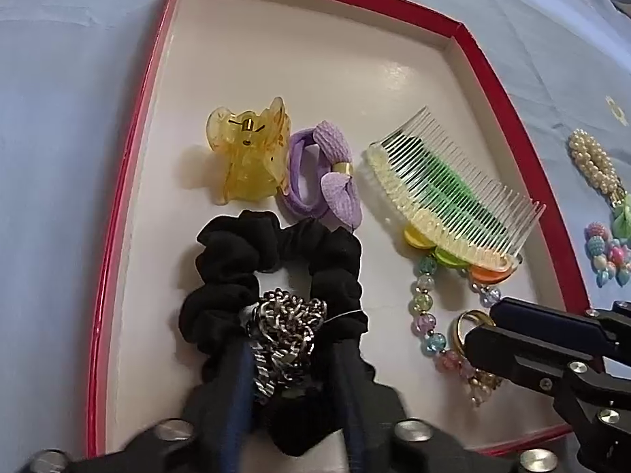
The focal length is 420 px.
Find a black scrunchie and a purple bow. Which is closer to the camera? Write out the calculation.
Black scrunchie: pixel (244, 243), depth ≈ 14.0 cm
Purple bow: pixel (339, 198), depth ≈ 17.0 cm
Depths: 14.0 < 17.0
Answer: black scrunchie
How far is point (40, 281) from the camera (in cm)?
12.9
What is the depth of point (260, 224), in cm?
14.4
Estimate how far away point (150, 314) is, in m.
0.14
